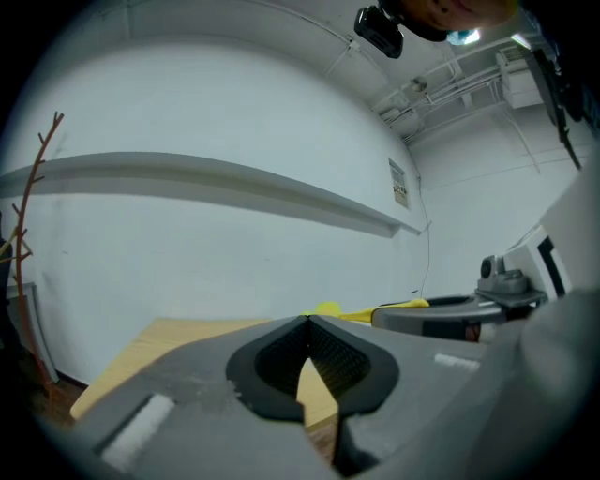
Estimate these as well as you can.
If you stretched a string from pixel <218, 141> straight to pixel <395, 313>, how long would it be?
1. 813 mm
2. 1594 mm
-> 1.
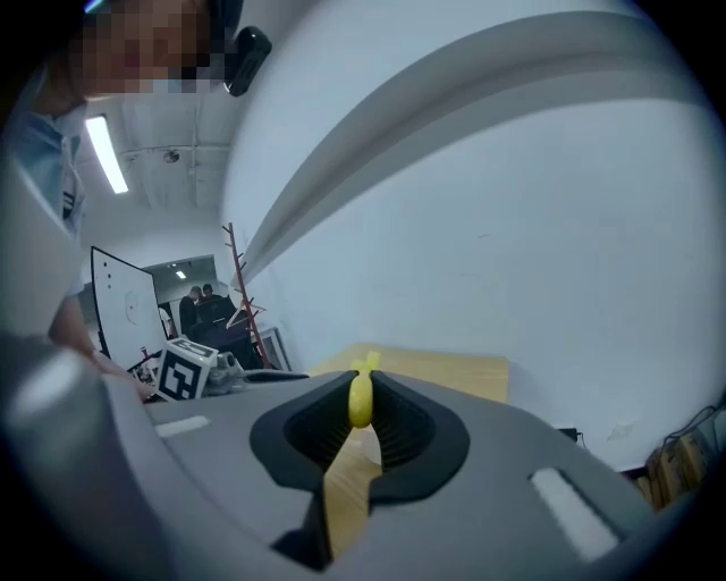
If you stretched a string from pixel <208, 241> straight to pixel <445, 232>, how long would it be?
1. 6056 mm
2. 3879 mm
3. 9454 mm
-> 2.
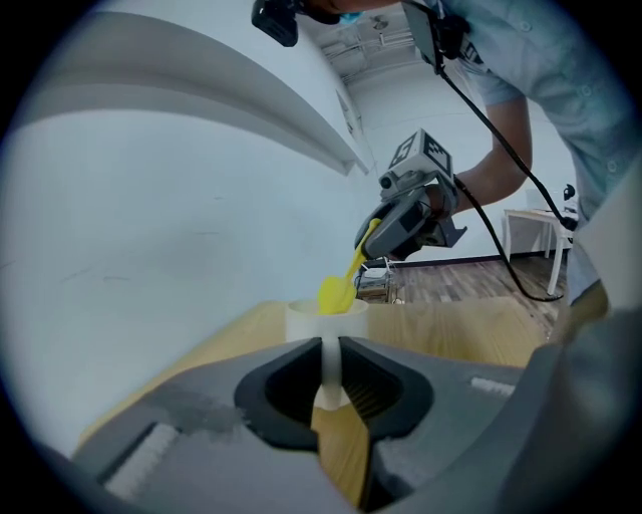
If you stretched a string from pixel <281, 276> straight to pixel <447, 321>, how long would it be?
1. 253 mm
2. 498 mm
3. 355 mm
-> 2.
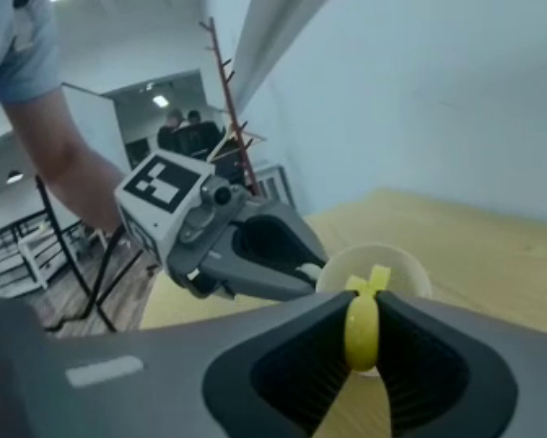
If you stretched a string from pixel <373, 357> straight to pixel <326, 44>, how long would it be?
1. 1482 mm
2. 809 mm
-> 2.
